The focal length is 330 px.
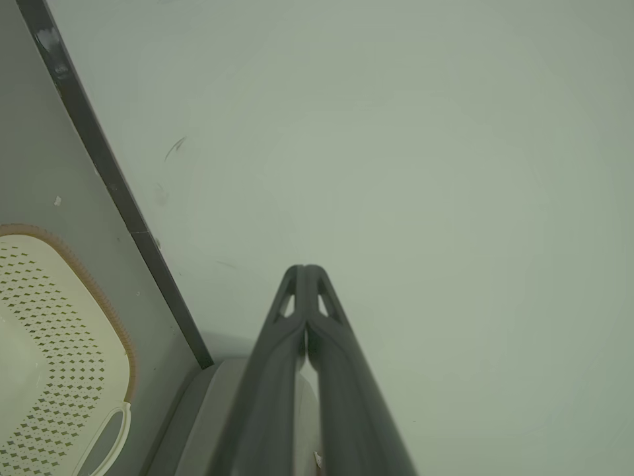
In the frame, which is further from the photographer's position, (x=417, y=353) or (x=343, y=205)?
(x=417, y=353)

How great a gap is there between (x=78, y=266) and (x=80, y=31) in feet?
1.153

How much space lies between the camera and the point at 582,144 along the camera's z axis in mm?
444

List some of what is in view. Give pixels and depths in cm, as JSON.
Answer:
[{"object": "basket", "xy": [27, 298], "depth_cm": 37.9}]

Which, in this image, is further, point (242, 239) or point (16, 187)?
point (242, 239)

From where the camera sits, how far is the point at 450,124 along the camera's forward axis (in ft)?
1.501

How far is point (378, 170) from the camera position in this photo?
1.674ft

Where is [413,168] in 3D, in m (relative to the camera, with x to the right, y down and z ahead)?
(0.149, -0.105, 0.502)

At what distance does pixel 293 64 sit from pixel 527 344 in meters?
0.697

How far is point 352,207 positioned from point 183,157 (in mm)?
298

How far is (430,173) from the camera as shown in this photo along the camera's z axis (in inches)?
19.76

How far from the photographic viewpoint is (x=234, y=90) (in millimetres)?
466

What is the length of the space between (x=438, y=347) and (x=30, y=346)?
72.4 centimetres

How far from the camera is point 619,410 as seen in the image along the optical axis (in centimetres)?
74.0

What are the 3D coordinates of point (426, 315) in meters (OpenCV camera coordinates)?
(0.223, 0.159, 0.666)

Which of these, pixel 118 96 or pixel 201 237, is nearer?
pixel 118 96

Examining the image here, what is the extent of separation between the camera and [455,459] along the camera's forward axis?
98.4 centimetres

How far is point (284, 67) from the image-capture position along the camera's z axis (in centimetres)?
44.2
